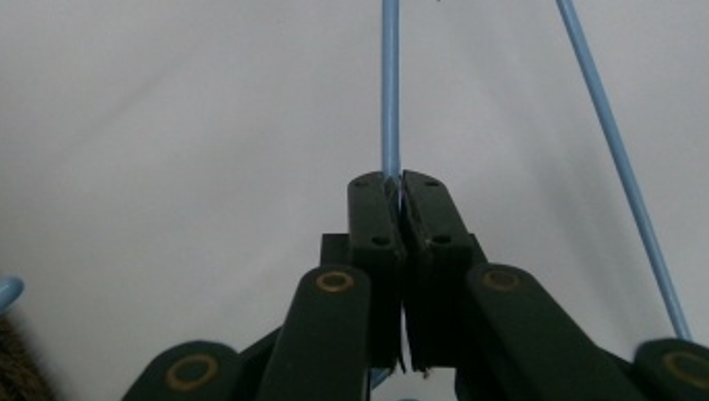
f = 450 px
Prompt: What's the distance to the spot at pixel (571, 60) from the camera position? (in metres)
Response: 0.17 metres.

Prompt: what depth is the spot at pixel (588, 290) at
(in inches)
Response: 7 inches.

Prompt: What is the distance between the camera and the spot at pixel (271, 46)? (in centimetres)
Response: 17 centimetres.

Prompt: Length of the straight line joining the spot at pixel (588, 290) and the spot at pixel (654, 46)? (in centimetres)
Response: 10 centimetres.

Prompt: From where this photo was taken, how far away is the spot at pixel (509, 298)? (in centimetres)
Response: 7 centimetres.

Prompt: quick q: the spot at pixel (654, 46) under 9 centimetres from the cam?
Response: Nope.

